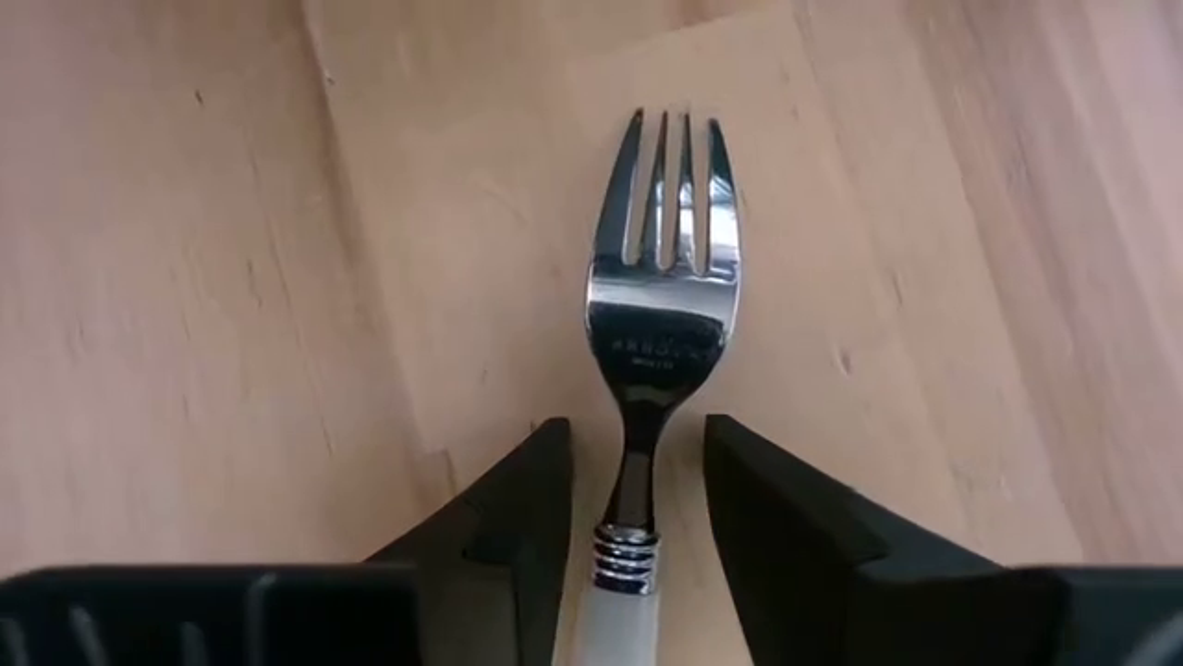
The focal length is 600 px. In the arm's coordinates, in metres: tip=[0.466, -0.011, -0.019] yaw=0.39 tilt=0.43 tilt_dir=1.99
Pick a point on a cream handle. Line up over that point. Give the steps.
Cream handle: at (620, 629)
Where the gripper would land: (644, 437)
Error right in the picture ≈ -0.005 m
Error up in the picture ≈ -0.025 m
Picture right, in the arm's axes = (cos(yaw), sin(yaw)) = (cos(0.39), sin(0.39)) = (0.925, 0.380)
Picture up, in the arm's axes = (-sin(yaw), cos(yaw)) = (-0.380, 0.925)
Move = error right · picture right + error up · picture up = -0.005 · (0.925, 0.380) + (-0.025) · (-0.380, 0.925) = (0.005, -0.025) m
Target = tip + move = (0.466, -0.011) + (0.005, -0.025) = (0.471, -0.036) m
Length of the move = √(0.005² + (-0.025)²) = 0.025 m
Lined up before the move (within 0.02 m)? 0.025 ≥ 0.02, so no
